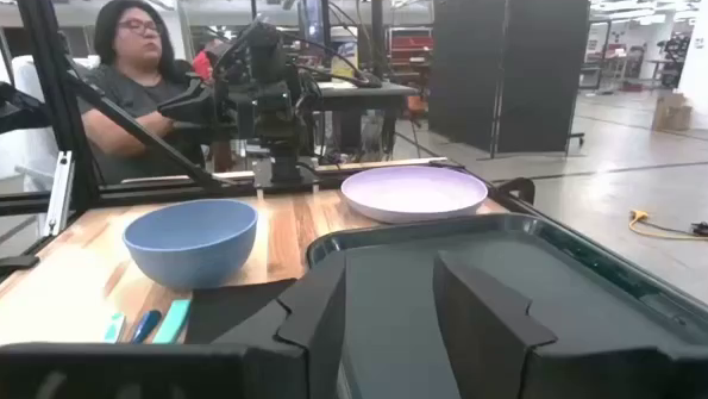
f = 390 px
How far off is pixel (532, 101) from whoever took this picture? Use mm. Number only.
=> 4087
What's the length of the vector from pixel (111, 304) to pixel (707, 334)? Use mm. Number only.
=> 605
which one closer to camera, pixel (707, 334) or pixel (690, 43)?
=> pixel (707, 334)
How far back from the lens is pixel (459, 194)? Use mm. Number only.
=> 694
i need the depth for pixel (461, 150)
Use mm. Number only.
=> 4538
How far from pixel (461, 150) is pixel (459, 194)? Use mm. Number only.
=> 4028
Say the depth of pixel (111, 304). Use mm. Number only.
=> 427
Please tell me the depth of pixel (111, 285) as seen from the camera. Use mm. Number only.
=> 463
